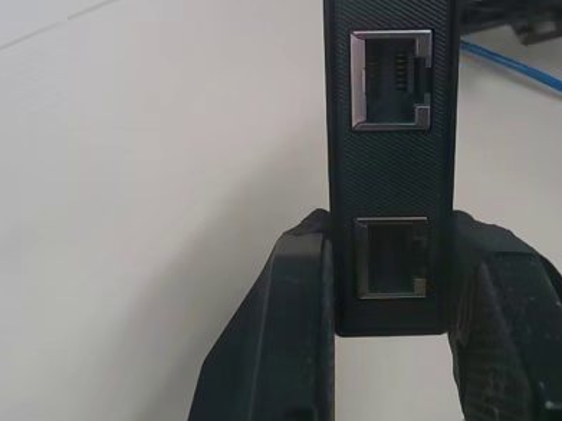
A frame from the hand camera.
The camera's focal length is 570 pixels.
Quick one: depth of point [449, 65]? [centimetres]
8.2 centimeters
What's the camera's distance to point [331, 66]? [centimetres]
8.4 centimeters
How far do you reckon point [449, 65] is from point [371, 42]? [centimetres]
1.2 centimeters
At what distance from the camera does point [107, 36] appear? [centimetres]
26.8 centimeters
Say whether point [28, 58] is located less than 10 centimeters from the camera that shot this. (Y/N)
N
